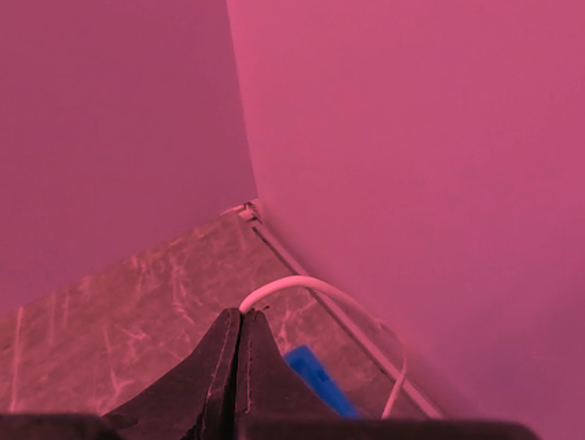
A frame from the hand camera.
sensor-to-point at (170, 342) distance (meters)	0.625
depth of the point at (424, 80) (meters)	0.406
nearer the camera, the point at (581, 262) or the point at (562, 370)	point at (581, 262)
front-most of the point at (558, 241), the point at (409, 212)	point at (558, 241)
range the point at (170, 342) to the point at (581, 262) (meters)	0.445
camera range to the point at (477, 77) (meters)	0.363
